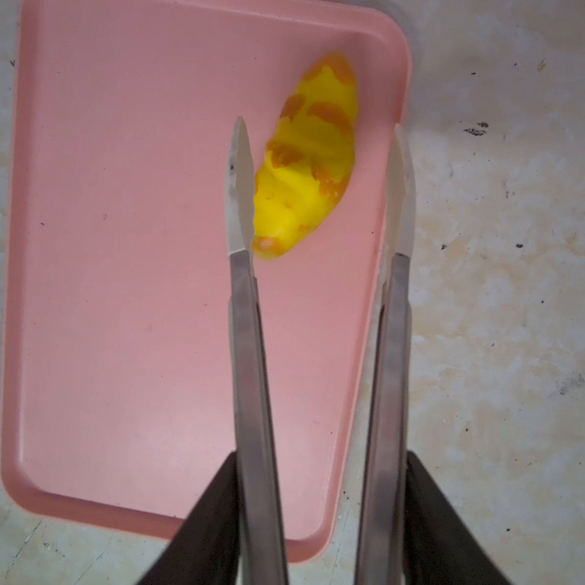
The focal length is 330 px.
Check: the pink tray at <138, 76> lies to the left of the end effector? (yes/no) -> Yes.
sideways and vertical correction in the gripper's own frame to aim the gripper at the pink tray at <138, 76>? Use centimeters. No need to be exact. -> 12 cm to the left; 11 cm up.
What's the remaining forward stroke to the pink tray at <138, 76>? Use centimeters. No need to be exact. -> About 21 cm.
